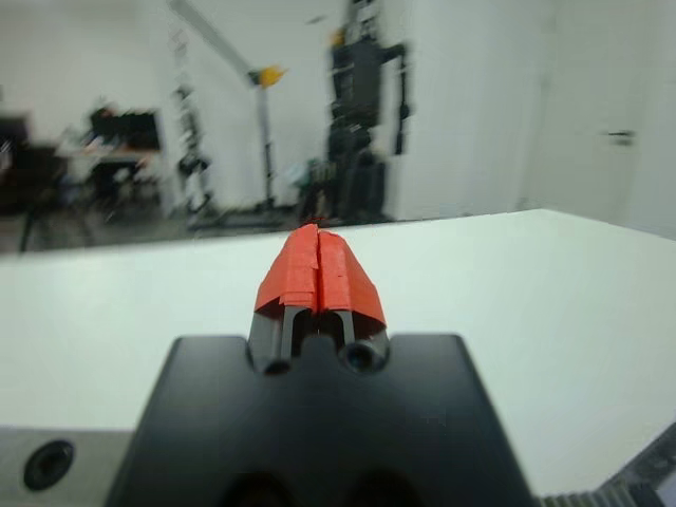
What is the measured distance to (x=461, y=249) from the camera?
0.607m

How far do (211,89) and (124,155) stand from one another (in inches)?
46.72

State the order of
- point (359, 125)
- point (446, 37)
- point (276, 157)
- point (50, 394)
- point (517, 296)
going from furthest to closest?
point (276, 157), point (446, 37), point (359, 125), point (517, 296), point (50, 394)

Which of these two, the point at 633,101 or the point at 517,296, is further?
the point at 633,101

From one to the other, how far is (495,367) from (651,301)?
0.324 m

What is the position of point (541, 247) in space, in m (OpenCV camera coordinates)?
(0.446, -0.036, 0.632)

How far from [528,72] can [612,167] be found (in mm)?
1215

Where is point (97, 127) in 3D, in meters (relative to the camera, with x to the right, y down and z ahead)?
(-2.348, -1.475, 3.366)

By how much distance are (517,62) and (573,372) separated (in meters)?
3.616

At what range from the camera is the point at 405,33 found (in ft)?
8.968

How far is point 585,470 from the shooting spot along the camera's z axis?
19.7cm

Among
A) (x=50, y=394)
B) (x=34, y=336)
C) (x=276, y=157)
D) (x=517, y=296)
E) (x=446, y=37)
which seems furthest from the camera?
(x=276, y=157)

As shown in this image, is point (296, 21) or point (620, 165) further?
point (296, 21)

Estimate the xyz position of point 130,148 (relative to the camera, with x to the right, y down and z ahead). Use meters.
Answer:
(-2.068, -1.293, 3.499)

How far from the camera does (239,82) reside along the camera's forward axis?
10.428ft

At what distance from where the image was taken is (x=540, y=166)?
309.0cm

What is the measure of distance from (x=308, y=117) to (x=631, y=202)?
2855mm

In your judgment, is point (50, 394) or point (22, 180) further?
point (22, 180)

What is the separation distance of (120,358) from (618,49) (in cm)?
348.6

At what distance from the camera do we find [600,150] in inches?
97.30

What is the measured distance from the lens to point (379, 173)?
2321mm

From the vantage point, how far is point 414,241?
657 mm

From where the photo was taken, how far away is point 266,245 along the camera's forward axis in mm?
622
